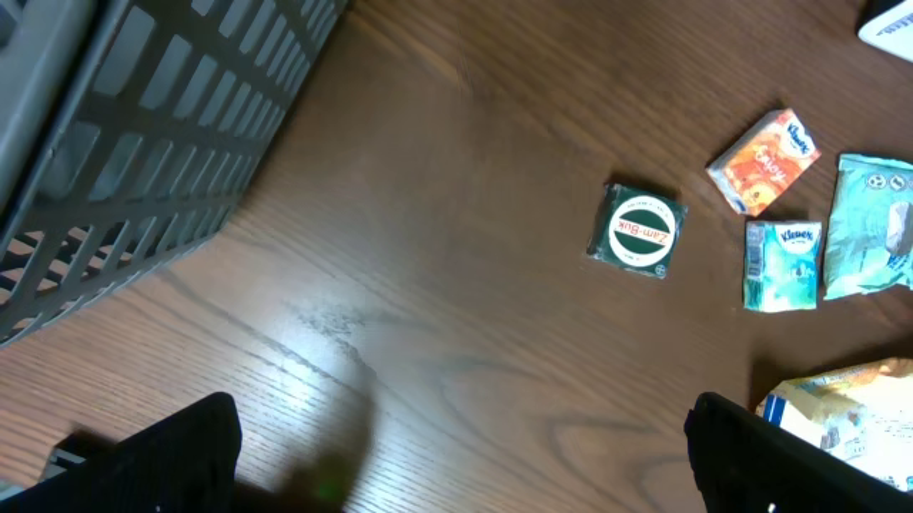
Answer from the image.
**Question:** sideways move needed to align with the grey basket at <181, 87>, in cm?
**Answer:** That's 10.2 cm left.

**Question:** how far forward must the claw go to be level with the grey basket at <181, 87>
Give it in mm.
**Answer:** 109 mm or so.

